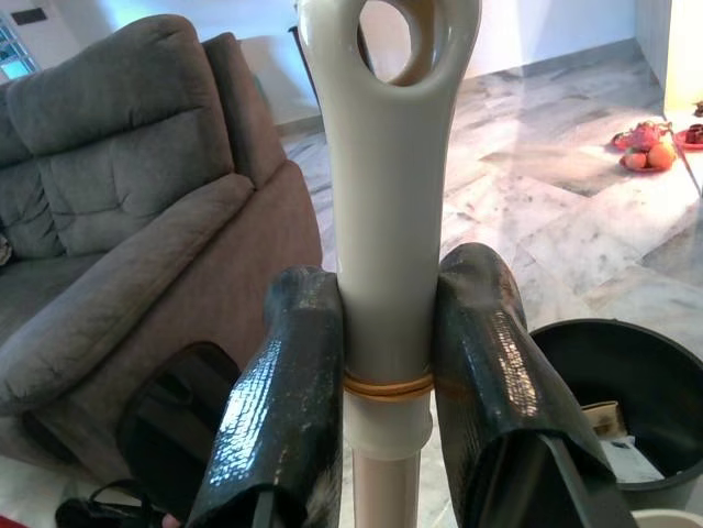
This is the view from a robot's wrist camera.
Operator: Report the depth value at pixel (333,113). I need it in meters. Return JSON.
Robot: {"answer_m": 0.070}
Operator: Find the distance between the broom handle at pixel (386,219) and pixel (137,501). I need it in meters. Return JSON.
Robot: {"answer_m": 1.024}
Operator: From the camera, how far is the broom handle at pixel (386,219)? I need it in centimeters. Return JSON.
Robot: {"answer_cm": 7.6}
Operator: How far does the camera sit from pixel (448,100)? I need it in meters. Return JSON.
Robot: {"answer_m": 0.071}
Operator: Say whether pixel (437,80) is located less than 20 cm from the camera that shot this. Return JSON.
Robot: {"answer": true}
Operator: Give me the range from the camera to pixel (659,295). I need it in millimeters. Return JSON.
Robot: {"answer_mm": 1059}
